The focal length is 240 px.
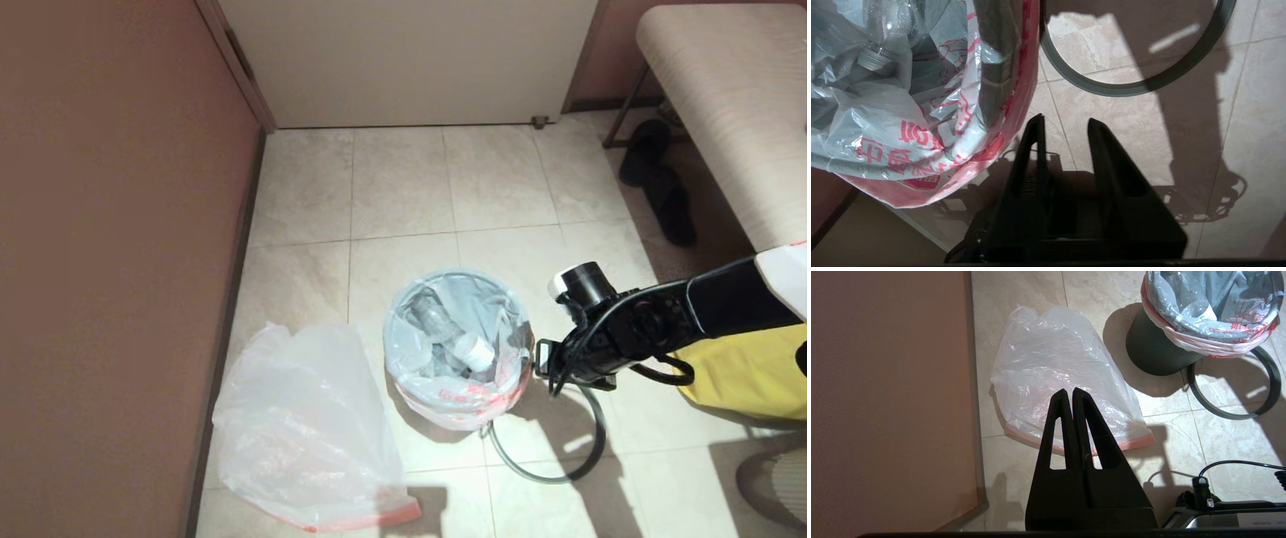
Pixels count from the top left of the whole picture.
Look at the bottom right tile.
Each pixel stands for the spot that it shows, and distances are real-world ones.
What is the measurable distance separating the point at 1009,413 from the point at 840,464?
0.332 metres

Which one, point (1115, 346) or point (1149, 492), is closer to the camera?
point (1149, 492)

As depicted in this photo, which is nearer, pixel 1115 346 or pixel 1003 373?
pixel 1003 373

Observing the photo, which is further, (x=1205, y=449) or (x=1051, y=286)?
(x=1051, y=286)

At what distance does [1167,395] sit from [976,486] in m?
0.581

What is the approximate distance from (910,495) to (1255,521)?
530mm

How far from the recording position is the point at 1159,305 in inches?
17.75

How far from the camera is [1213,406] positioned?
0.693 meters

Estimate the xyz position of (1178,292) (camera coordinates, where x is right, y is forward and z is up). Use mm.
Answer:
(309, 569, 272)

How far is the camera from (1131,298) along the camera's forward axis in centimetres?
79.3

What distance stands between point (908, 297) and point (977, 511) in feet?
1.526

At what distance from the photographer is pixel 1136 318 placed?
0.608m

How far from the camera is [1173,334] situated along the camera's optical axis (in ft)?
1.526

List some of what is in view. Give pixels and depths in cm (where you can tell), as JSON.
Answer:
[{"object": "power strip", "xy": [1219, 508]}, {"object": "new bag", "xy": [1063, 371], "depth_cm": 56.7}, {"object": "black bin", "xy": [1156, 352], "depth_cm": 60.1}]

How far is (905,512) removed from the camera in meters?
0.327

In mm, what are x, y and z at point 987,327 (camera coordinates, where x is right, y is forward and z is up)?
(-189, 756, 251)

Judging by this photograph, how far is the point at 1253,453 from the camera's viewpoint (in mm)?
663

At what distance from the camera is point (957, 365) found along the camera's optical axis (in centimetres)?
55.8
